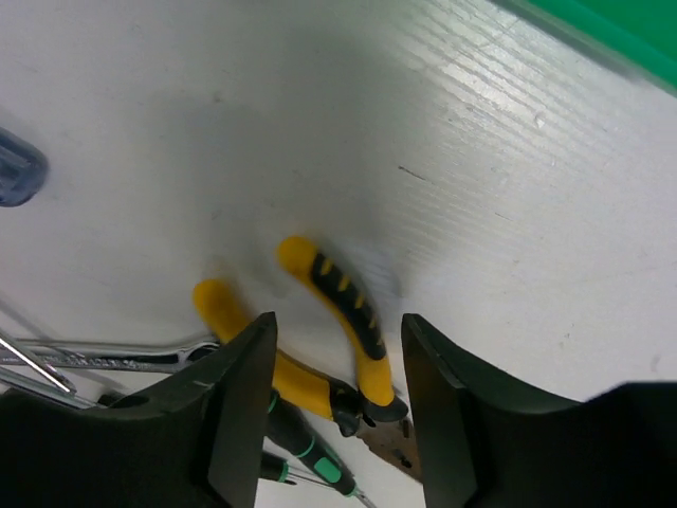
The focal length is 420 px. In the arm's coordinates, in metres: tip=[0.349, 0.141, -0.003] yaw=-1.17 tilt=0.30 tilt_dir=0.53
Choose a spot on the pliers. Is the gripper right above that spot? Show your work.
Pliers: at (370, 413)
Spot straight below the gripper: (338, 315)
Offset right in the picture ≈ 0.014 m
Offset up in the picture ≈ -0.049 m
Picture right, in the arm's axes = (cos(yaw), sin(yaw)) = (cos(-1.17), sin(-1.17)) = (0.390, -0.921)
Picture up, in the arm's axes = (-sin(yaw), cos(yaw)) = (0.921, 0.390)
Move = offset right × picture right + offset up × picture up = 0.014 × (0.390, -0.921) + (-0.049) × (0.921, 0.390) = (-0.040, -0.032) m
Target = tip + move = (0.349, 0.141) + (-0.040, -0.032) = (0.309, 0.109) m
Length of the move = √((-0.040)² + (-0.032)²) = 0.051 m
Lined up (within 0.02 m)? 0.051 ≥ 0.02, so no
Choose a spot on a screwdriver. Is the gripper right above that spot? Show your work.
Screwdriver: at (290, 431)
Spot straight below the gripper: (338, 315)
Offset right in the picture ≈ -0.021 m
Offset up in the picture ≈ -0.062 m
Picture right, in the arm's axes = (cos(yaw), sin(yaw)) = (cos(-1.17), sin(-1.17)) = (0.390, -0.921)
Picture up, in the arm's axes = (-sin(yaw), cos(yaw)) = (0.921, 0.390)
Move = offset right × picture right + offset up × picture up = -0.021 × (0.390, -0.921) + (-0.062) × (0.921, 0.390) = (-0.065, -0.005) m
Target = tip + move = (0.349, 0.141) + (-0.065, -0.005) = (0.284, 0.136) m
Length of the move = √((-0.065)² + (-0.005)²) = 0.065 m
Lined up (within 0.02 m)? 0.065 ≥ 0.02, so no
